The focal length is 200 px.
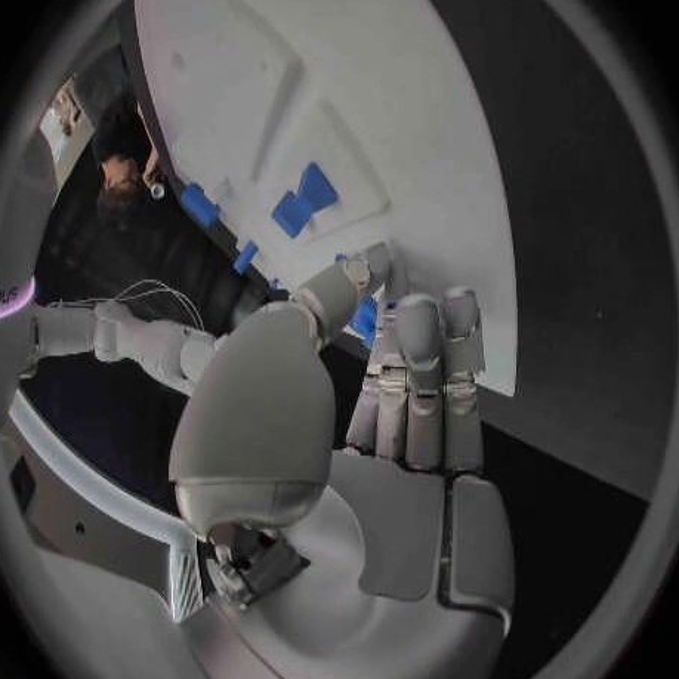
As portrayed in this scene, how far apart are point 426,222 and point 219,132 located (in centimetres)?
15.9

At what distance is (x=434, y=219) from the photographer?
8.2 centimetres

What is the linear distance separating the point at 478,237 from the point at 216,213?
321mm

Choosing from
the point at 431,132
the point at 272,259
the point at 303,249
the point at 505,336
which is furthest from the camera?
the point at 272,259

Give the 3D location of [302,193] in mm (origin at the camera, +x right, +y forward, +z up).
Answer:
(-18, 88, 57)

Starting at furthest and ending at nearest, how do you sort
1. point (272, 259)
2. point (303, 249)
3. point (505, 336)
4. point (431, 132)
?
point (272, 259) → point (303, 249) → point (505, 336) → point (431, 132)

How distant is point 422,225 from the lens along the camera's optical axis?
0.292 ft

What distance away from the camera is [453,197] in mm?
67

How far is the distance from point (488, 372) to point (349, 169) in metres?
0.160

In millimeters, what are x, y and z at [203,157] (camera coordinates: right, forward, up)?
(-138, 145, 149)

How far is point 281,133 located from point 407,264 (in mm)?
98

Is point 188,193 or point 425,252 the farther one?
point 188,193

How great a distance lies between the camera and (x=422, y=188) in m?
0.073

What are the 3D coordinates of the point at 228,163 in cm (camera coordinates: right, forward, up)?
(-9.9, 13.8, 12.6)

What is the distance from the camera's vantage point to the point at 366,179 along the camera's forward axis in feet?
0.264

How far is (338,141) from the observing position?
0.071m

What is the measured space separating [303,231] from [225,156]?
92 mm

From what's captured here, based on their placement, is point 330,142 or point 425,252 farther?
point 425,252

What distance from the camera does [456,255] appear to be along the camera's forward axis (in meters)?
0.088

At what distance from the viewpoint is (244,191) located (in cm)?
16.6

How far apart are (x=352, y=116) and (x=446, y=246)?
0.065 metres

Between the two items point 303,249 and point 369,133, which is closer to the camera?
point 369,133

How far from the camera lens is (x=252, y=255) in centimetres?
25.0
